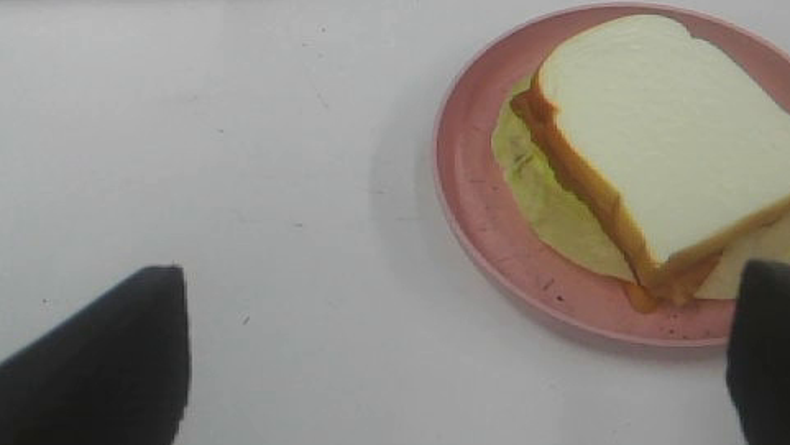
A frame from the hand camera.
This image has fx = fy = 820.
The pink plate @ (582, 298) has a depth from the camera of 37.9 centimeters.
